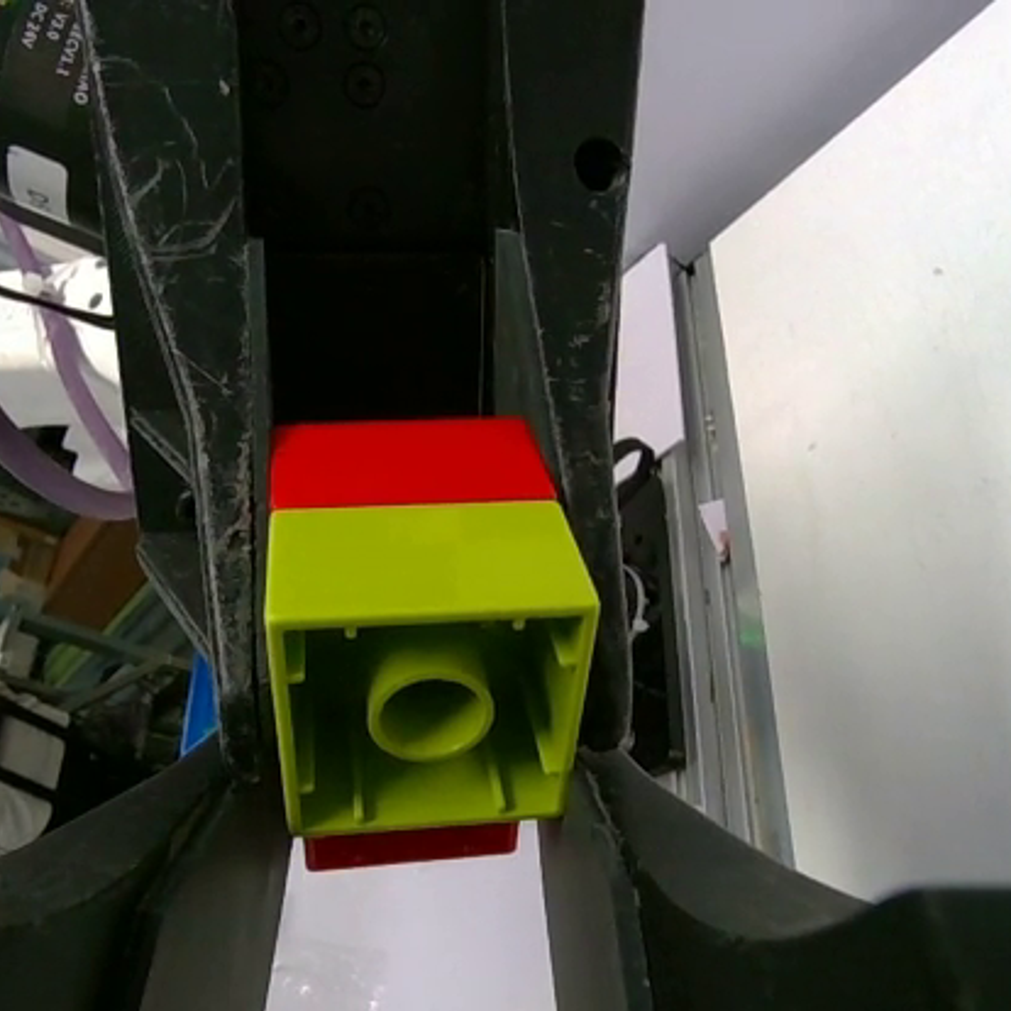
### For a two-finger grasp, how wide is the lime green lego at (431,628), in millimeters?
32 millimeters

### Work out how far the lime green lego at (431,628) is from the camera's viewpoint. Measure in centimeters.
10 centimeters

